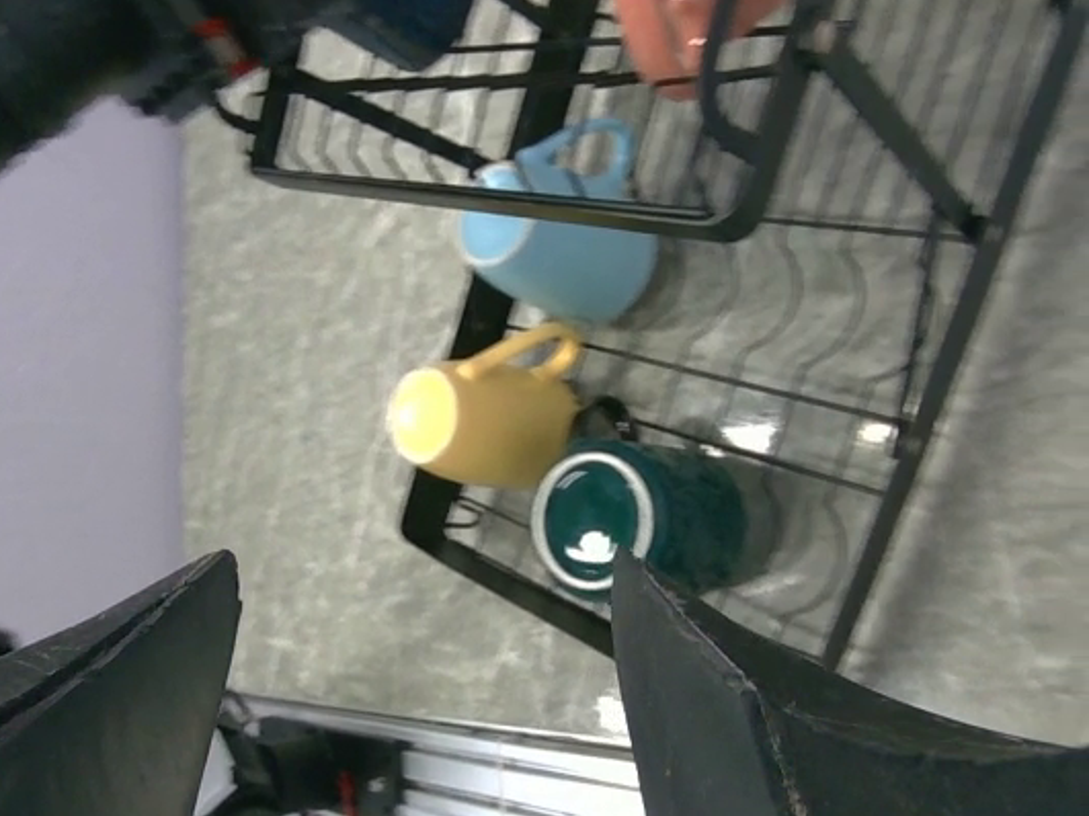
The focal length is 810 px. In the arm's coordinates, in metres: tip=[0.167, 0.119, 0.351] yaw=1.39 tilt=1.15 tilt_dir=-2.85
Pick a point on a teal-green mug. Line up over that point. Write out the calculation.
Teal-green mug: pixel (667, 505)
Where the gripper would land: (943, 553)
Offset right in the picture ~ -0.091 m
Offset up in the picture ~ 0.022 m
Picture right, in the arm's axes = (cos(yaw), sin(yaw)) = (cos(1.39), sin(1.39)) = (0.180, 0.984)
Picture up, in the arm's axes = (-sin(yaw), cos(yaw)) = (-0.984, 0.180)
Move = offset right * picture right + offset up * picture up = -0.091 * (0.180, 0.984) + 0.022 * (-0.984, 0.180) = (-0.038, -0.086) m
New position = tip + move = (0.167, 0.119) + (-0.038, -0.086) = (0.129, 0.033) m
Length of the move = sqrt((-0.038)**2 + (-0.086)**2) = 0.094 m
Lined up to begin with (within 0.02 m)? 0.094 >= 0.02, so no
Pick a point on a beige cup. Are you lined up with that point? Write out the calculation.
Beige cup: pixel (480, 419)
Where the gripper would land: (943, 553)
Offset right in the picture ~ -0.205 m
Offset up in the picture ~ 0.074 m
Picture right, in the arm's axes = (cos(yaw), sin(yaw)) = (cos(1.39), sin(1.39)) = (0.180, 0.984)
Picture up, in the arm's axes = (-sin(yaw), cos(yaw)) = (-0.984, 0.180)
Move = offset right * picture right + offset up * picture up = -0.205 * (0.180, 0.984) + 0.074 * (-0.984, 0.180) = (-0.110, -0.188) m
New position = tip + move = (0.167, 0.119) + (-0.110, -0.188) = (0.057, -0.069) m
Length of the move = sqrt((-0.110)**2 + (-0.188)**2) = 0.218 m
Lined up (within 0.02 m)? 0.218 >= 0.02, so no
